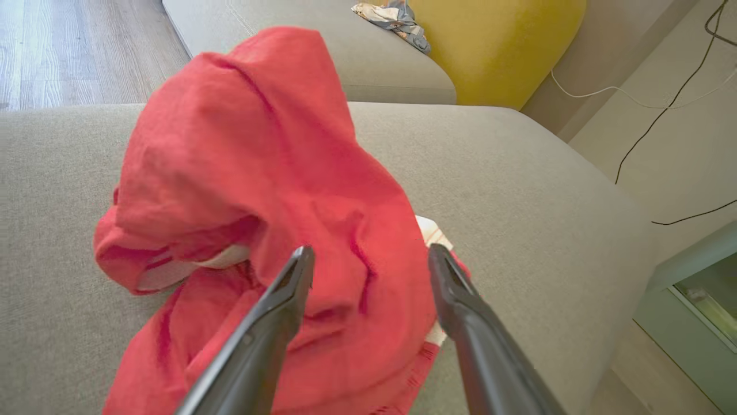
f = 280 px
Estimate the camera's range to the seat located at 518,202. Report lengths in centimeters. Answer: Approximately 39.5 centimeters.
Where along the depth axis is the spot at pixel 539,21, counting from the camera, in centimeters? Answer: The spot at pixel 539,21 sits about 64.9 centimeters away.
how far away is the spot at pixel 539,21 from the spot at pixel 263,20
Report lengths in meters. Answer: 0.629 meters
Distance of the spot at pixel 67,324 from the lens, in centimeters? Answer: Roughly 15.8 centimeters.
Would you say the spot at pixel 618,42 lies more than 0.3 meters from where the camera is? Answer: Yes
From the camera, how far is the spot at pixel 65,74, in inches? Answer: 32.4 inches from the camera.
